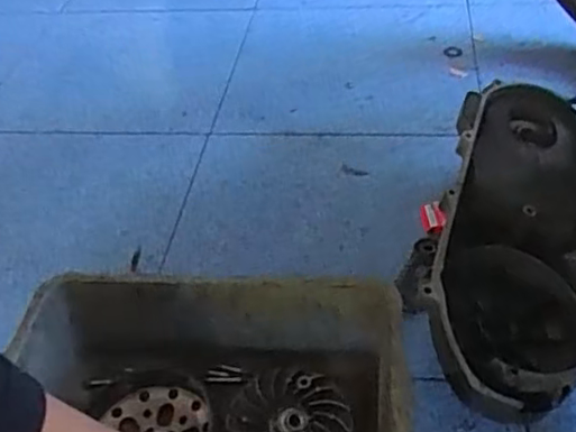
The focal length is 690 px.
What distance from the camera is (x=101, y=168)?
3.403ft

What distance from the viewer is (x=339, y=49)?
119.7 centimetres

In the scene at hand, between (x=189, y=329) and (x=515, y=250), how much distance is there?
0.34m

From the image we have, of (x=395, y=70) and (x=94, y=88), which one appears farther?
(x=94, y=88)

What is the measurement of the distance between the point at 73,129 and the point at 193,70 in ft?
0.83

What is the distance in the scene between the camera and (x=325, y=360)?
68.4 cm

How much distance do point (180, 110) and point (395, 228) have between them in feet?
1.52

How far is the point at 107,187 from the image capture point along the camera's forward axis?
993mm

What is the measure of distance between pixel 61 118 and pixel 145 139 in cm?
17.3

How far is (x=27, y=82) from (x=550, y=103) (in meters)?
0.93

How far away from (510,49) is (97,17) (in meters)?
0.86

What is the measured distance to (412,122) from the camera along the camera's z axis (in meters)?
1.00

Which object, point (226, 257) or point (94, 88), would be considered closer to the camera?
point (226, 257)

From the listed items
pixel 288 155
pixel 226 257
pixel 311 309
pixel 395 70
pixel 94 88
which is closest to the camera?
pixel 311 309

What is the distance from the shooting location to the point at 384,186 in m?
0.91

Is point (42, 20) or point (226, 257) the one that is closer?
point (226, 257)

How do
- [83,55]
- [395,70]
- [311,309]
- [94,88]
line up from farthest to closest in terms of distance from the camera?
[83,55] → [94,88] → [395,70] → [311,309]

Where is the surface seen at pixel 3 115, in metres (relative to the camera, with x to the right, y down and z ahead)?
(-0.472, -0.168, 1.155)

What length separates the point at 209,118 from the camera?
1.09 metres

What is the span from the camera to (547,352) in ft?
2.29

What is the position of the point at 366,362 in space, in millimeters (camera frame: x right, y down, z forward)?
(74, 138, 663)

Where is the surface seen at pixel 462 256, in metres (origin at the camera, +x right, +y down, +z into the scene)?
(0.176, 0.041, 0.703)

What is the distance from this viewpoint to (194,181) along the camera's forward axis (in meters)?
0.96
